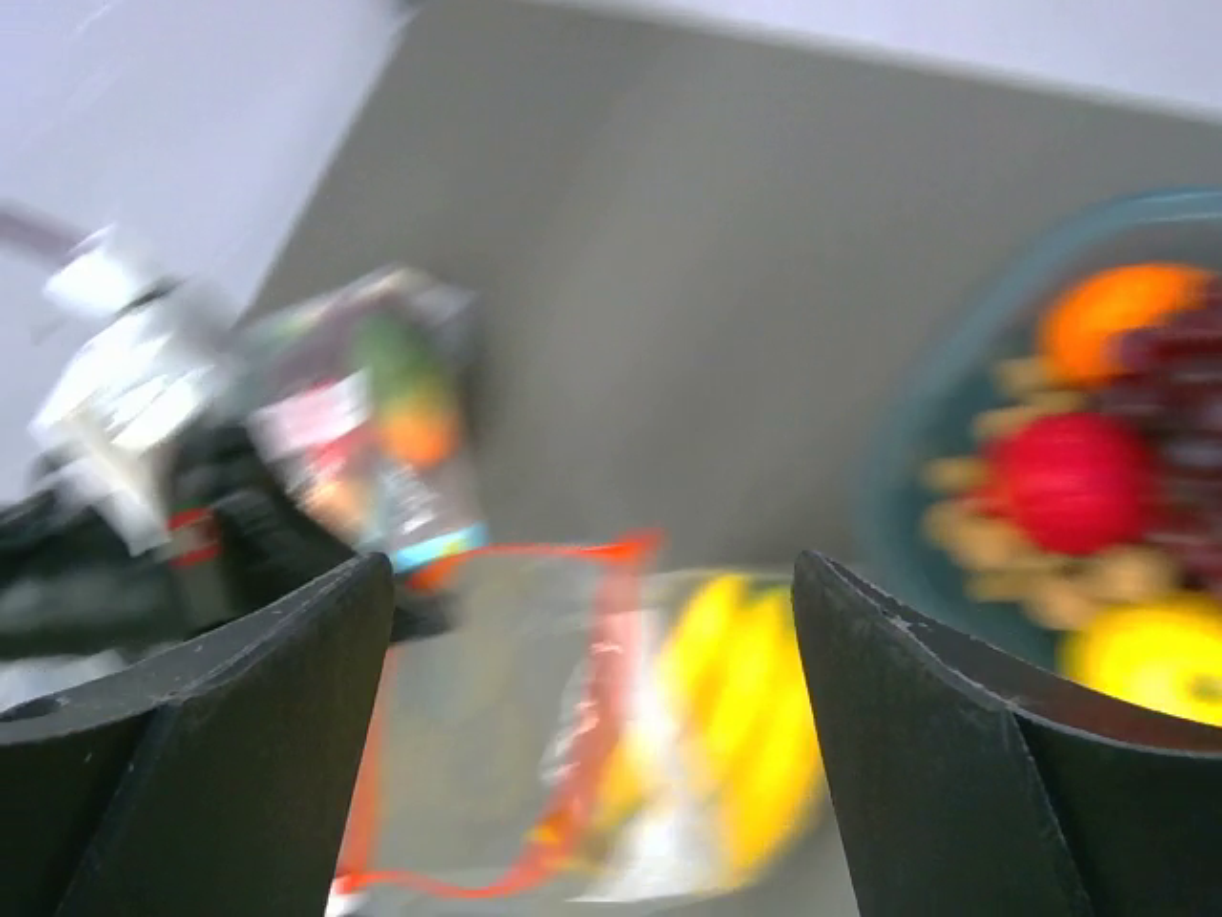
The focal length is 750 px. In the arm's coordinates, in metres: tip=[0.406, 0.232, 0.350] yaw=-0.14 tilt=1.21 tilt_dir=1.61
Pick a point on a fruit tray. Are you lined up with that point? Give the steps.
Fruit tray: pixel (1177, 224)
Going straight down, the gripper lands at: (832, 651)
Gap right in the image ≈ 0.186 m
Gap up in the image ≈ 0.187 m
Image right, in the arm's axes = (cos(yaw), sin(yaw)) = (cos(-0.14), sin(-0.14)) = (0.990, -0.140)
Image up, in the arm's axes = (-sin(yaw), cos(yaw)) = (0.140, 0.990)
Move = gap right × image right + gap up × image up = 0.186 × (0.990, -0.140) + 0.187 × (0.140, 0.990) = (0.210, 0.159) m
Target = tip + move = (0.406, 0.232) + (0.210, 0.159) = (0.616, 0.391) m
Distance to move = √(0.210² + 0.159²) = 0.263 m
Lined up (within 0.02 m)? 0.263 ≥ 0.02, so no
